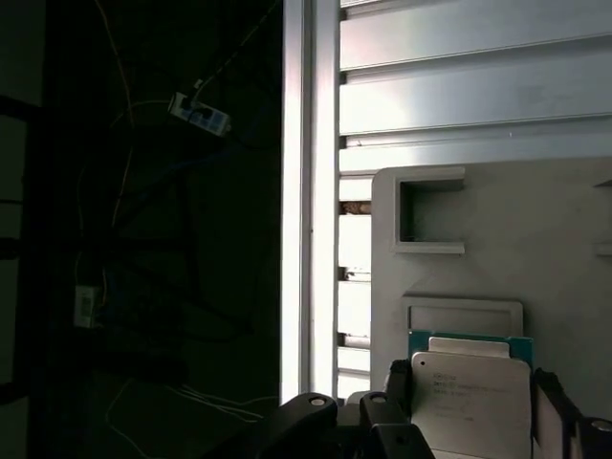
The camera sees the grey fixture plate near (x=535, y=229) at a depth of 13.4 centimeters.
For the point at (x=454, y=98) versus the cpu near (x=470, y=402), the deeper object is the point at (x=454, y=98).
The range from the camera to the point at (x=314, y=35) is 17.8 centimeters.
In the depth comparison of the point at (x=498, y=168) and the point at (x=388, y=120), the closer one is the point at (x=498, y=168).
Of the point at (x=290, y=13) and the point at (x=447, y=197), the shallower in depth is the point at (x=447, y=197).
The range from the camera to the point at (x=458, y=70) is 15.9 centimeters.
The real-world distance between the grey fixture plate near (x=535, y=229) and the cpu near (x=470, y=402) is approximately 6.4 centimeters.
